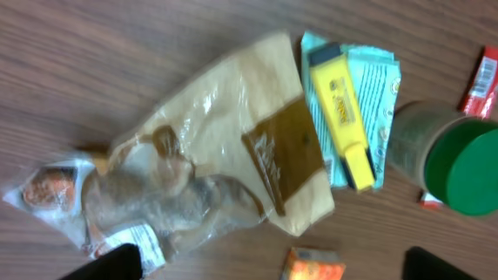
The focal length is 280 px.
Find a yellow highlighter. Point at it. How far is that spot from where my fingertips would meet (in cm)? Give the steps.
Where the fingertips would meet: pixel (273, 259), depth ≈ 9.5 cm
Yellow highlighter: pixel (332, 78), depth ≈ 18.9 cm
Forward = object depth - fingertip depth = 18.9 - 9.5 = 9.4 cm
Right of the fingertips ≈ 3.9 cm
Down from the fingertips ≈ -8.6 cm
Total distance = √(forward² + right² + down²) = √(9.4² + 3.9² + (-8.6)²) = 13.3 cm
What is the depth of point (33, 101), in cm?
19.6
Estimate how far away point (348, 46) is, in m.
0.198
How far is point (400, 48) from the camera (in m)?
0.231
